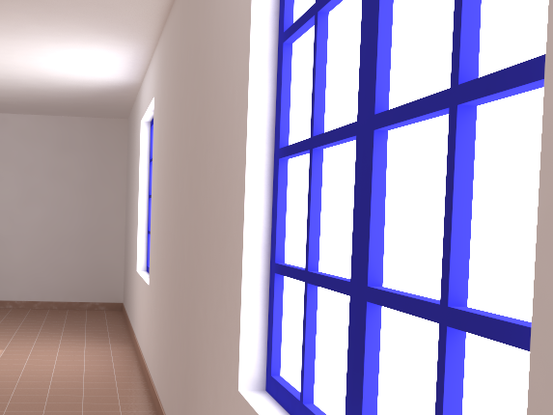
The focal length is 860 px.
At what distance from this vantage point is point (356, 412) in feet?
5.69

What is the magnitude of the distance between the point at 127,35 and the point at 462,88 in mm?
4983

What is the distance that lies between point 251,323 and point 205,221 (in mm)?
931

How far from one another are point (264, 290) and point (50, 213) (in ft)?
28.7

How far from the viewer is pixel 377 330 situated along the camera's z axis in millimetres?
1713

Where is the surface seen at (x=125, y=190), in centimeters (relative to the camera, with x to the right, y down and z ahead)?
(-196, -22, 1108)

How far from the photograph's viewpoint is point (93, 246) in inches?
432

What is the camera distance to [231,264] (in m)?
2.78

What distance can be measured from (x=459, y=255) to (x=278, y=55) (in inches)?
54.8

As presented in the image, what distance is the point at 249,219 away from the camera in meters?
2.58

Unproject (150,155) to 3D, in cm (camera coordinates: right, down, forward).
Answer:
(-121, -49, 815)

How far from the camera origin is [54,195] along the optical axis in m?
10.9

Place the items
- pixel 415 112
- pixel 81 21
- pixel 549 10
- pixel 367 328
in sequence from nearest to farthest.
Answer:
1. pixel 549 10
2. pixel 415 112
3. pixel 367 328
4. pixel 81 21

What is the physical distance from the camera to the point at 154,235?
601 centimetres

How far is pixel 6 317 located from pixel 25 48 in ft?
14.1

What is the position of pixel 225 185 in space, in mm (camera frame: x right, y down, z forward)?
(-177, -74, 2957)

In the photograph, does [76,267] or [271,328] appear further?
[76,267]

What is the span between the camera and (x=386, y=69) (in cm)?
172

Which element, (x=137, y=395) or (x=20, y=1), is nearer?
(x=20, y=1)

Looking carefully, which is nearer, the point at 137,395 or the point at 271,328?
the point at 271,328

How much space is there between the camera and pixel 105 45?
21.0ft

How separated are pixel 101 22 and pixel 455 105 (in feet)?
15.2

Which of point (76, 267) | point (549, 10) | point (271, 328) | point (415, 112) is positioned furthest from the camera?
point (76, 267)
